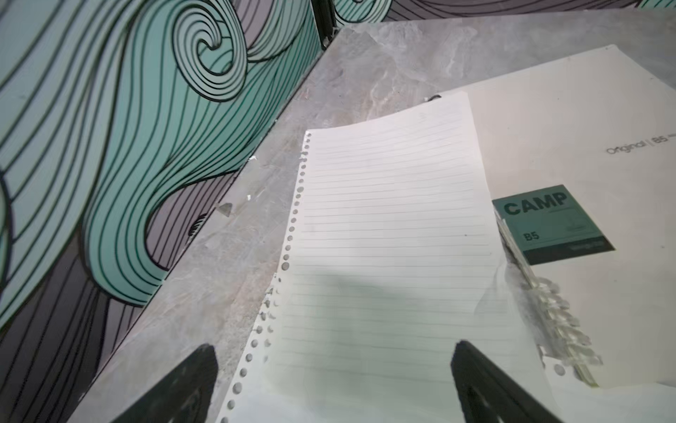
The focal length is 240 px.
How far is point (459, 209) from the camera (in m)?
0.20
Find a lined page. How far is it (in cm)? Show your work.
Location: (393, 254)
Edges: (272, 297), (501, 248)
Span in pixels = √((501 − 272)² + (297 − 248)²) = 234 px
Real span ≈ 18.5 cm
Depth = focal length × real span ÷ span in pixels = 240 × 18.5 ÷ 234 = 19.0 cm
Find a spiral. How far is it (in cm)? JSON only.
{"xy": [200, 16], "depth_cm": 27.1}
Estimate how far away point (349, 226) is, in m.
0.22
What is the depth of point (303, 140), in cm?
29.5
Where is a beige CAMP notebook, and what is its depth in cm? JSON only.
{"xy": [576, 119], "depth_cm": 21.7}
